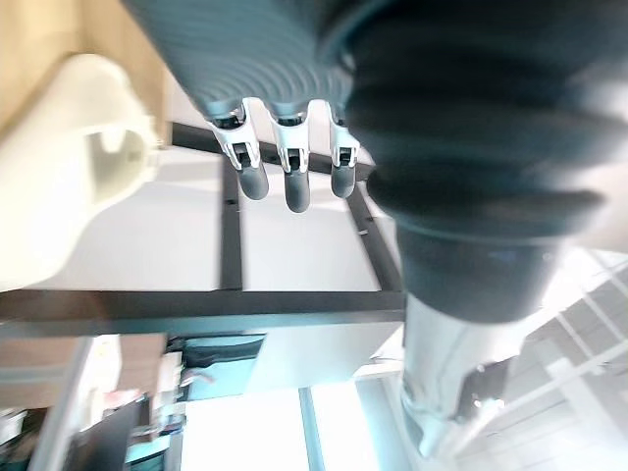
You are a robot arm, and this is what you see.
camera range gap point column 263, row 94 over point column 415, row 21: 0.035 m
farther item, point column 606, row 104 vs point column 340, row 90: Point column 340, row 90
point column 431, row 333 distance from viewpoint: 0.066 m
point column 540, row 252 range from camera: 0.049 m
